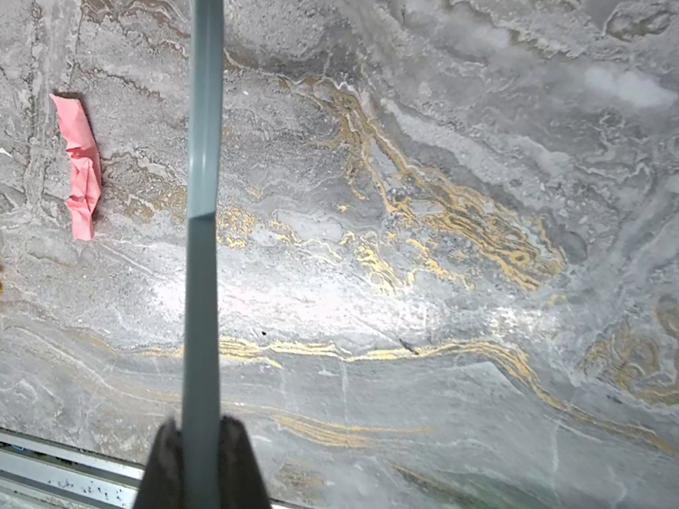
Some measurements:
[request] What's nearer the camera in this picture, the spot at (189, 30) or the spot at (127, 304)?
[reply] The spot at (189, 30)
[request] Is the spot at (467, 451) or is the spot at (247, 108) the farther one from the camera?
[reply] The spot at (467, 451)
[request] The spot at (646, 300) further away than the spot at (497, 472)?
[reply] No
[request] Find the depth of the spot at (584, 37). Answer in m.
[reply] 0.239 m
